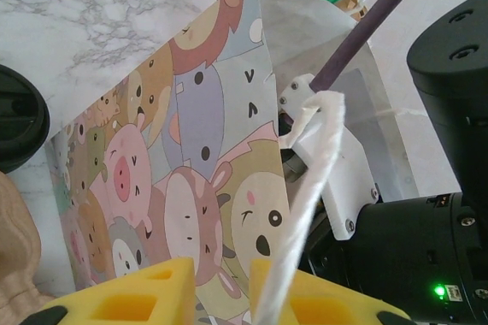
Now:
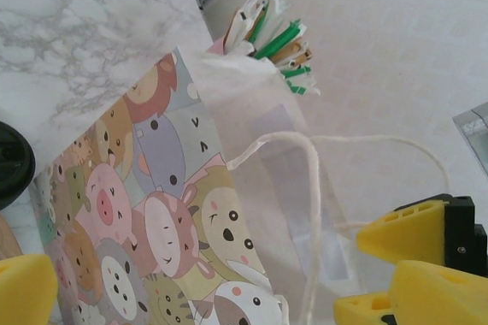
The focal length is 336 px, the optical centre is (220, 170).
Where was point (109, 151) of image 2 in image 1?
[139, 110]
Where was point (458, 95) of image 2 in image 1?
out of view
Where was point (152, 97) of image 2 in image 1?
[205, 41]
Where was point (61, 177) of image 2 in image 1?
[82, 138]
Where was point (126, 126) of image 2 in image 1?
[166, 78]
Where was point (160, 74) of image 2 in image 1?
[221, 11]
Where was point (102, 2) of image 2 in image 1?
out of view
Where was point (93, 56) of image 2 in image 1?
[116, 1]
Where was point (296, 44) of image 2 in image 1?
out of view
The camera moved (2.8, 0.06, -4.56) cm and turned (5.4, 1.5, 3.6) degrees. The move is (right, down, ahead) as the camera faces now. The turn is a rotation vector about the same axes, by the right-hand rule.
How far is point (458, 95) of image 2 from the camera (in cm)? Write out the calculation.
In image 1: out of view, so can't triangulate
Depth by eye: about 52.0 cm
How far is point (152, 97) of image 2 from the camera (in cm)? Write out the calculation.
In image 1: (205, 41)
Lens distortion: small
Without the rotation = (205, 41) rotated by (-5.4, -1.5, -3.6) degrees = (190, 77)
Parallax in x = 190 - 152 = 38 px
Pixels from centre = 190 - 220 = -30 px
Depth = (focal length * move right - pixels from centre * move ahead) / parallax = (336 * 2.8 - (-30) * (-4.56)) / 38 = (940.8 - 136.8) / 38 = 804 / 38 = 21.2 cm
